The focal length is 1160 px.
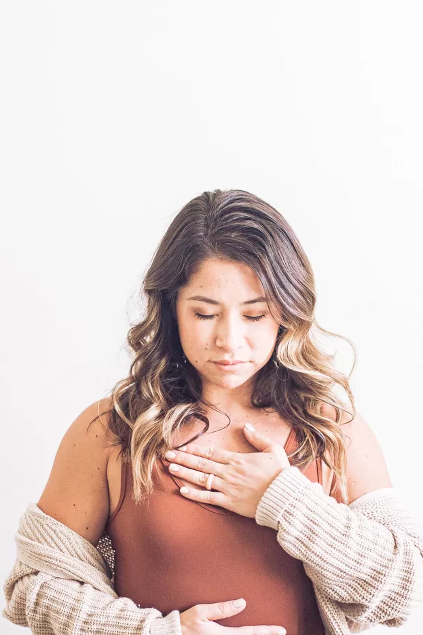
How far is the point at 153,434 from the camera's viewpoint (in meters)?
1.70

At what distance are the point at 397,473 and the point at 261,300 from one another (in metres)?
0.55

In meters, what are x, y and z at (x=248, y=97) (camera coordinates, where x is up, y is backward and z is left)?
(0.39, -2.10, -0.07)

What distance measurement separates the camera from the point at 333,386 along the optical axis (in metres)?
1.96

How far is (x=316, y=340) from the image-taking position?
2.07m

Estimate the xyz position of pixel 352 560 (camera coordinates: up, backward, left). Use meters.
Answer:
(-0.33, -1.58, -0.19)

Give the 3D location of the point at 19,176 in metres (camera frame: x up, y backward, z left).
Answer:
(0.25, -2.09, 0.34)

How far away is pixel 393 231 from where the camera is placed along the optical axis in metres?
2.08

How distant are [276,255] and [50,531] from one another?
51 centimetres

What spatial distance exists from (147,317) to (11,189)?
1.56 ft

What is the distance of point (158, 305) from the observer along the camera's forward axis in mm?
1755

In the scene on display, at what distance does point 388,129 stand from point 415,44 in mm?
160

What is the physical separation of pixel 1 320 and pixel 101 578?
0.60 metres

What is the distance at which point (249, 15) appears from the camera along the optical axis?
2.11m

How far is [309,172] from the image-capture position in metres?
2.09

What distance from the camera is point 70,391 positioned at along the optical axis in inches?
81.7

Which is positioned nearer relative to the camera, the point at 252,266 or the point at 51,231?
the point at 252,266

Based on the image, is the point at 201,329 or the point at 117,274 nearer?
the point at 201,329

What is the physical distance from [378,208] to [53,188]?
580mm

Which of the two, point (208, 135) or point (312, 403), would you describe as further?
point (208, 135)

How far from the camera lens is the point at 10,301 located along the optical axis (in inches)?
81.8
